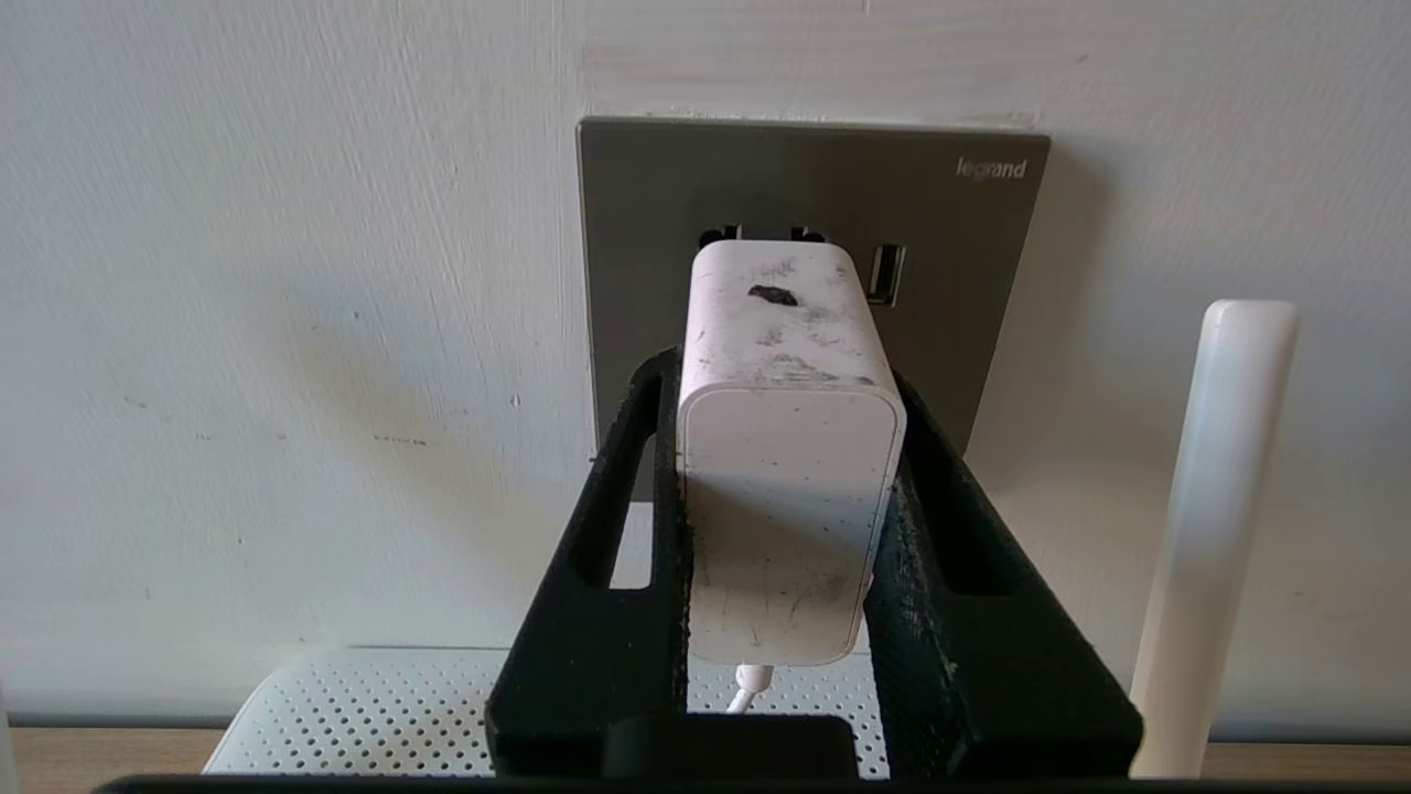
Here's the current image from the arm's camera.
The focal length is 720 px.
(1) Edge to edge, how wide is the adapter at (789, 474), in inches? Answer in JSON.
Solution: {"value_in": 1.1}
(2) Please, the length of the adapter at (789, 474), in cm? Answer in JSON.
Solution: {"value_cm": 7.1}
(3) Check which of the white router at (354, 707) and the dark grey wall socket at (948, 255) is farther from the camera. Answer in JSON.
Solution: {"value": "white router"}
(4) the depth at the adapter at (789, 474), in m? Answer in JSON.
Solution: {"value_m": 0.097}
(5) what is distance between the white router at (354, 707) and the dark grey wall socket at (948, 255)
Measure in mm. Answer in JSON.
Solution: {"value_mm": 193}
